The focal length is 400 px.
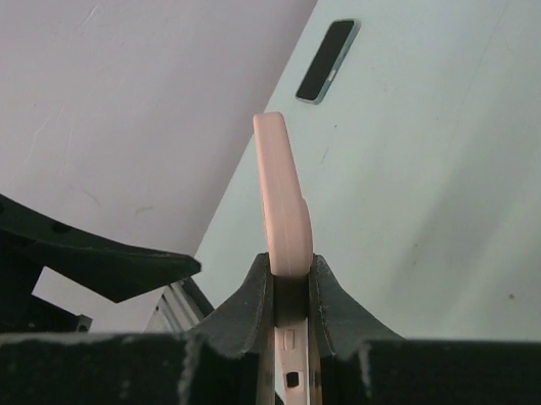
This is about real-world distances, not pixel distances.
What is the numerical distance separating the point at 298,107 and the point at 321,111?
0.243ft

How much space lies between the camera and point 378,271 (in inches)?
17.79

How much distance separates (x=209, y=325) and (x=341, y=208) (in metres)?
0.47

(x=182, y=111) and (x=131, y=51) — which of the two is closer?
(x=131, y=51)

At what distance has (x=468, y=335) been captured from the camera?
34.6cm

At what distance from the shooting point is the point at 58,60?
2.207 ft

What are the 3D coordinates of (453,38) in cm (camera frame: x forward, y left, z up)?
(48.6, -22.7, 20.3)

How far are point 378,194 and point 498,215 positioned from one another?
0.15 m

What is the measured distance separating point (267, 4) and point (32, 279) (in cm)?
72.8

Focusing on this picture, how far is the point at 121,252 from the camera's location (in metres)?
0.23

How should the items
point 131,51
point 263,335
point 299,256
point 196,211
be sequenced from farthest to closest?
point 196,211 > point 131,51 > point 299,256 > point 263,335

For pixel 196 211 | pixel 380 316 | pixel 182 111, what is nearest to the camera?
pixel 380 316

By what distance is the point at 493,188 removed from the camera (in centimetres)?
37.7

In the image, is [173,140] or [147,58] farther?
[173,140]

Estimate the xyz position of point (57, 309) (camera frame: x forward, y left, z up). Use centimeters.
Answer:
(25.7, 13.4, -6.8)

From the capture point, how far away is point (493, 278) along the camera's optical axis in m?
0.35

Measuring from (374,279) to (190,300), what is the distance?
43.6 centimetres

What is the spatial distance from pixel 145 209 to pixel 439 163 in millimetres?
570

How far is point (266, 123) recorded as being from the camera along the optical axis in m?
0.15

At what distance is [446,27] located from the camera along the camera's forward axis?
0.50 meters

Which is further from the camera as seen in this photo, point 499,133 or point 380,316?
point 380,316

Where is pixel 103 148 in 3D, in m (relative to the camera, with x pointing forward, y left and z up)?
(0.739, 0.298, 0.096)

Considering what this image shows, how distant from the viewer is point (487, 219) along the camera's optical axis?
0.37m
